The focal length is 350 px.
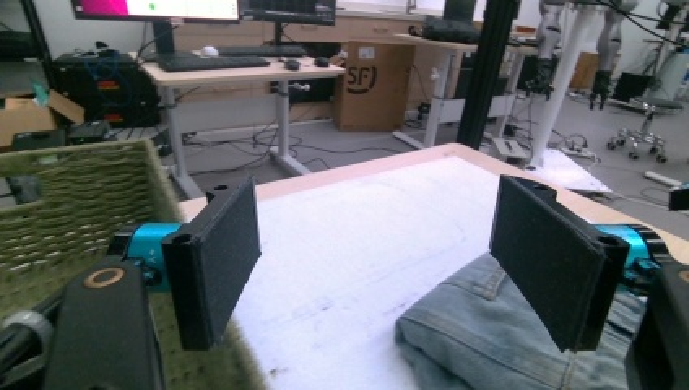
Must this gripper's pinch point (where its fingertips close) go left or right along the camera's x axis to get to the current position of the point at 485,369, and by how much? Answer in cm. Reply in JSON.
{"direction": "right", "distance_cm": 8.7}

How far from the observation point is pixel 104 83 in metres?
2.31

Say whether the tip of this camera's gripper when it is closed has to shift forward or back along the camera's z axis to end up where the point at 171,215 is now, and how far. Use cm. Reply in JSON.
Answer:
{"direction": "forward", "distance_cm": 16.6}

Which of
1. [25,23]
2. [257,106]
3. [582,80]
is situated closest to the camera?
[257,106]

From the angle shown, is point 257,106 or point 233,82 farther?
point 257,106

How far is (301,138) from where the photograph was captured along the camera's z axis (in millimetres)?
2576

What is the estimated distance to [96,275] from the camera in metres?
0.07

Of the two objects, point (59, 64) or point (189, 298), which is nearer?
point (189, 298)

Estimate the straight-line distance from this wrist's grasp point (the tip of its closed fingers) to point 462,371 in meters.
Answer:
0.19

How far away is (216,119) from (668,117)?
451.0cm

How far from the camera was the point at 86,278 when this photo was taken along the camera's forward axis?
0.208 ft

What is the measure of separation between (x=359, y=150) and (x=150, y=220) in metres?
2.15

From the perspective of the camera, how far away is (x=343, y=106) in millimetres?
2702

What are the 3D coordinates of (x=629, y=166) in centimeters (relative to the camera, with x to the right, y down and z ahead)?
(206.6, -20.6, 253.6)

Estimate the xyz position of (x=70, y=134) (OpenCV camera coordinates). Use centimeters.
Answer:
(-114.0, -25.3, 145.4)

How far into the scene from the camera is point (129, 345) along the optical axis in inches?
1.96

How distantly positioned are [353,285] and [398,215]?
15.4 cm

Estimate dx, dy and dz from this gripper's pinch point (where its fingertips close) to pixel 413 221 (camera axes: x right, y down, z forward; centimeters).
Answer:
(8.3, 2.9, 36.1)

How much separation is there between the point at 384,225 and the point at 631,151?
3181 mm

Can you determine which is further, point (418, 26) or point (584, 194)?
point (418, 26)

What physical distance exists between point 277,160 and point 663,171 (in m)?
2.70

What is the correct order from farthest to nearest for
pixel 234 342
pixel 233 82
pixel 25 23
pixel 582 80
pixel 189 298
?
pixel 582 80
pixel 25 23
pixel 233 82
pixel 234 342
pixel 189 298

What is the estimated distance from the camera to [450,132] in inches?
111.89

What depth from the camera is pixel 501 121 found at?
272.3 cm

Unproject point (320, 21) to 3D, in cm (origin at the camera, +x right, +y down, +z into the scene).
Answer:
(-12.5, -90.7, 184.1)

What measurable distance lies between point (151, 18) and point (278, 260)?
147.3cm

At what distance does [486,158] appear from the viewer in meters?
0.73
